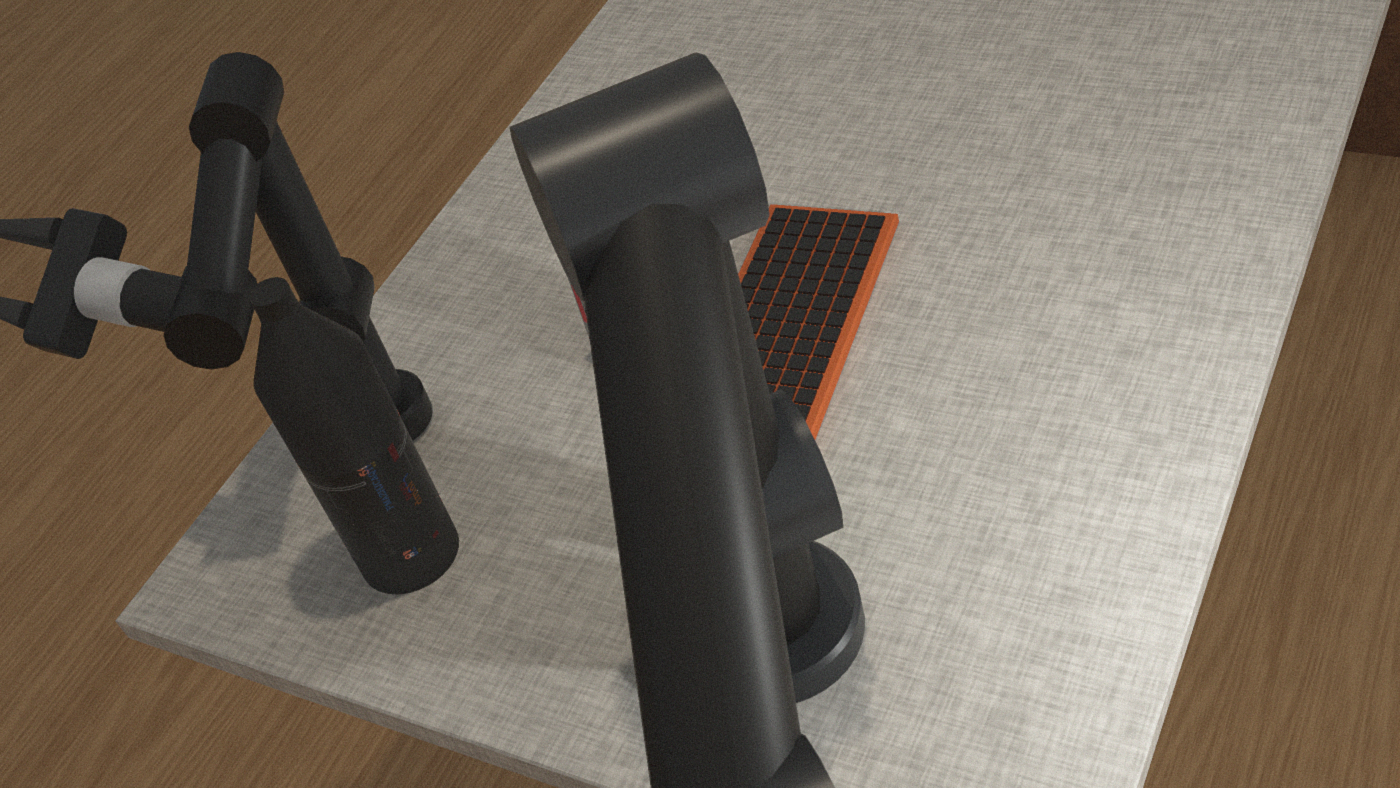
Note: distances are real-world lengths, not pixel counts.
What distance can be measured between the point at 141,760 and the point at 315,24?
1923 mm

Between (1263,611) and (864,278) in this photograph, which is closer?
(864,278)

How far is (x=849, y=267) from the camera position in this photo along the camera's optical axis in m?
1.482

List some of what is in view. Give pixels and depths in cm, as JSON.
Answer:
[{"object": "bottle", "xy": [350, 443], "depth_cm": 121.1}]

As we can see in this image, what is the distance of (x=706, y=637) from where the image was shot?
822 millimetres

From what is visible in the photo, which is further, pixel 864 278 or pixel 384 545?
pixel 864 278

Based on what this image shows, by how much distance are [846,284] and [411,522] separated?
45.6 centimetres

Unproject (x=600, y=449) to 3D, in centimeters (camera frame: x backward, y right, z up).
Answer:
(-140.9, -8.8, -4.9)

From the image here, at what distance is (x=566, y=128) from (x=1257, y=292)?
2.450 feet

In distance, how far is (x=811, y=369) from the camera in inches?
55.11

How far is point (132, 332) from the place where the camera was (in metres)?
3.016

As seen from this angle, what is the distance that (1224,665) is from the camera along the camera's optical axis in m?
2.076

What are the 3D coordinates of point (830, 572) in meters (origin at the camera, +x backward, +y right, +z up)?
(-1.223, 0.100, -0.137)

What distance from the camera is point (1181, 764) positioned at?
199.4 cm

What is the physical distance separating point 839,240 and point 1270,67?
474 mm

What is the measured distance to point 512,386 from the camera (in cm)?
148.6

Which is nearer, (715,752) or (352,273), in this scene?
(715,752)

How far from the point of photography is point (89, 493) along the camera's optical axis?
2735 millimetres
